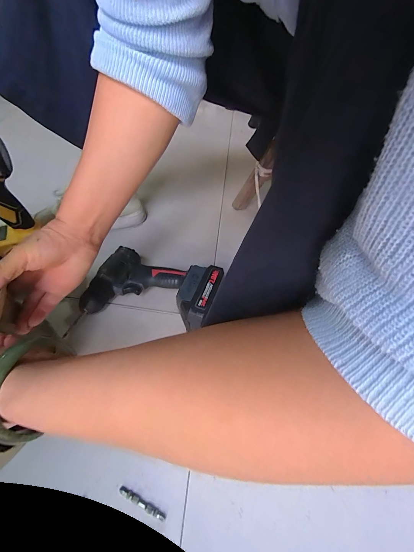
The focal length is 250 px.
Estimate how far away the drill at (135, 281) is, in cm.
44.3
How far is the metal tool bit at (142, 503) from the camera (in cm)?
29.8
